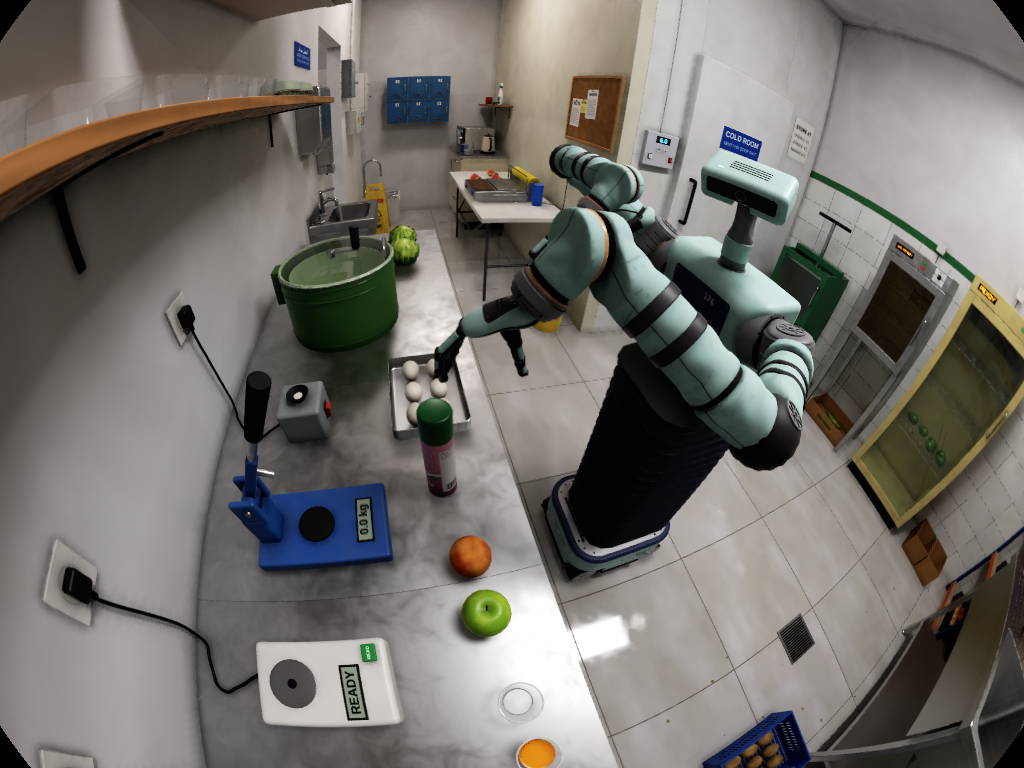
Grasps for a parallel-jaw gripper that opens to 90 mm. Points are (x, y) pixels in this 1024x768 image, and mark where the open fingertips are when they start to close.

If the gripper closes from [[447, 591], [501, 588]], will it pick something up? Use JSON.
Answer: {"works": false, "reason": "slips"}

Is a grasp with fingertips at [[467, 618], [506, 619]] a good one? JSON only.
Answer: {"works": false, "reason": "too_narrow"}

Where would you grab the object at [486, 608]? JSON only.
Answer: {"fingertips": [[456, 610], [516, 617]]}

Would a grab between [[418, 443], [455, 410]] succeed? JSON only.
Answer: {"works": true}

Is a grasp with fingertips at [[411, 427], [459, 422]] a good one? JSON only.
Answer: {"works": true}

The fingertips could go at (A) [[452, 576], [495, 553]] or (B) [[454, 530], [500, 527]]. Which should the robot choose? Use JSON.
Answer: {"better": "A", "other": "misses"}

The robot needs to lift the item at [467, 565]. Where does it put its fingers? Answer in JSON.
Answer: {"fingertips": [[444, 559], [497, 558]]}

